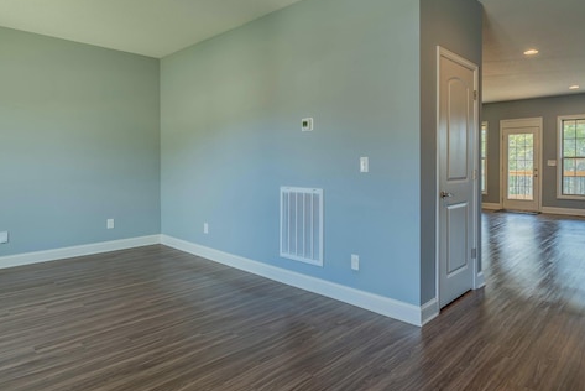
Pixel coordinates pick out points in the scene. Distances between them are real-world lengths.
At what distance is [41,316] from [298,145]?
2.58 meters

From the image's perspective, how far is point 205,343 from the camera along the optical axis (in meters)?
2.68

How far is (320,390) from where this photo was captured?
2.09 meters

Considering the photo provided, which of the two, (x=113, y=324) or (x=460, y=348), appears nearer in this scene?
(x=460, y=348)

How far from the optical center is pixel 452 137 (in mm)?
3132

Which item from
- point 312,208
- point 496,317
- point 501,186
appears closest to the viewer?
point 496,317

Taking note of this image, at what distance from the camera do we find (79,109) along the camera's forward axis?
5.08 metres

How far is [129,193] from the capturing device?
5558 mm

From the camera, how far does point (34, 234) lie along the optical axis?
484 centimetres

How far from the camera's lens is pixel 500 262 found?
14.9 ft

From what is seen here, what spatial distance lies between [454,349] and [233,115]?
326cm

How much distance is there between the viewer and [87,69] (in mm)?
5104

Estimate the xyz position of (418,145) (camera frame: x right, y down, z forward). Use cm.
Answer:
(94, -38, 273)

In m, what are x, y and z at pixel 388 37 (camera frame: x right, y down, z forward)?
(0.76, -1.24, 2.85)

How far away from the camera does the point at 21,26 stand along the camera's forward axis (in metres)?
4.45

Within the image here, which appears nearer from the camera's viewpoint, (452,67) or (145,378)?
(145,378)

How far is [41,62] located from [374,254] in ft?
15.3

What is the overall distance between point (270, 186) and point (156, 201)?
8.49ft

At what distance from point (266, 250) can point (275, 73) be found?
1.87 m

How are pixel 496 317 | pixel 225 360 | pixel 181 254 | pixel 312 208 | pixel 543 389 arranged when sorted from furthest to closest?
pixel 181 254 > pixel 312 208 > pixel 496 317 > pixel 225 360 > pixel 543 389

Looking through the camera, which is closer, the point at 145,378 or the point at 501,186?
the point at 145,378

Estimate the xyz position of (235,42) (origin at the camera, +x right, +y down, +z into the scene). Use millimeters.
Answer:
(-658, -1786, 4335)

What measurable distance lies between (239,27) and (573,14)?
3.58 meters
